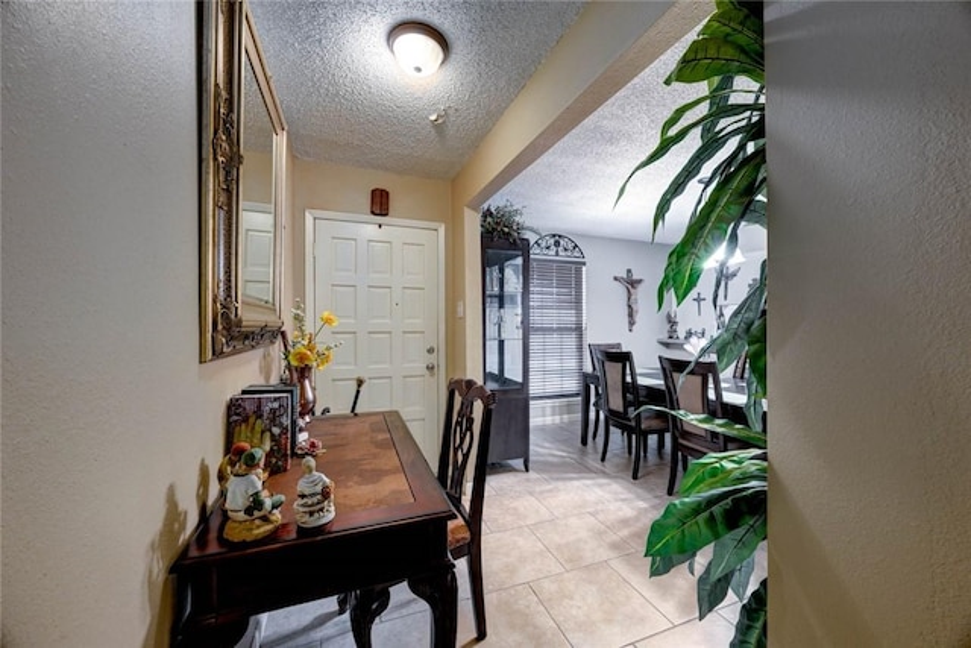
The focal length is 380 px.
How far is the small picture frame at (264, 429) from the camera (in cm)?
117.6
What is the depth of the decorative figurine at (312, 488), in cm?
87.3
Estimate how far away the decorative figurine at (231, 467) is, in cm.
88.0
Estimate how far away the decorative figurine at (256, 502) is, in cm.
83.3
